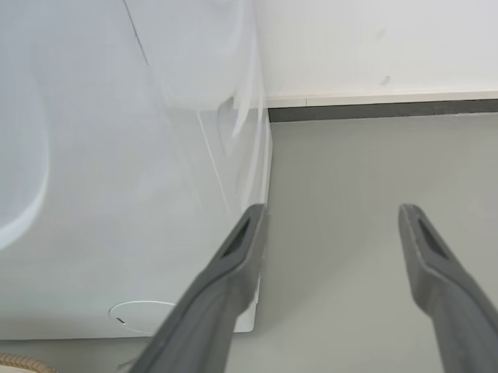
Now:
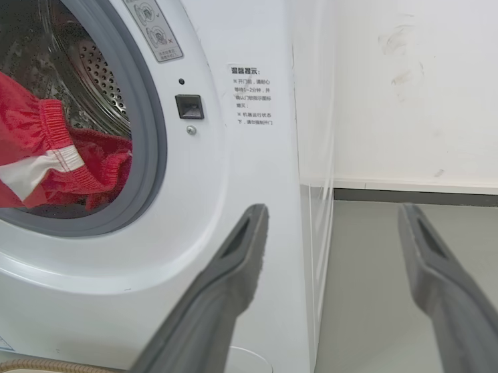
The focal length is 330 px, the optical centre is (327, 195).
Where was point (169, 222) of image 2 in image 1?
out of view
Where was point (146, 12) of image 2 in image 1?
out of view
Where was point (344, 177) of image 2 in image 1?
[280, 94]
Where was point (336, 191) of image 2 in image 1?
[271, 111]
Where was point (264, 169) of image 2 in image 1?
[80, 53]
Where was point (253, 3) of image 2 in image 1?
out of view
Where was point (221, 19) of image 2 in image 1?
out of view
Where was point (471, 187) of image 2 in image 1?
[420, 94]
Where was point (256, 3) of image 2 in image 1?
out of view
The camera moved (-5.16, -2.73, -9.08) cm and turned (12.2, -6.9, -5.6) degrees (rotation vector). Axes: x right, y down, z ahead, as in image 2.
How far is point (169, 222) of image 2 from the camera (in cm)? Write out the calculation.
Same point in image 1: out of view, so can't triangulate
Depth ≈ 37.8 cm
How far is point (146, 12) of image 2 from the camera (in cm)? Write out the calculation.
Same point in image 1: out of view, so can't triangulate
Depth ≈ 25.8 cm
